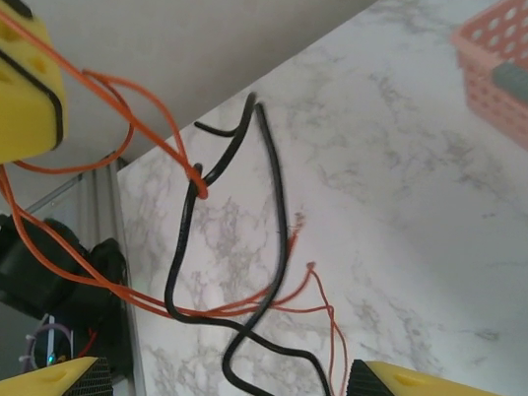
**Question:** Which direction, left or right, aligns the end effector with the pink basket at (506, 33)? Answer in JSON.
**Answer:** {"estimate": "right"}

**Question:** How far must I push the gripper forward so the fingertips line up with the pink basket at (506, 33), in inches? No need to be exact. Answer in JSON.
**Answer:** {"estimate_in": 12}

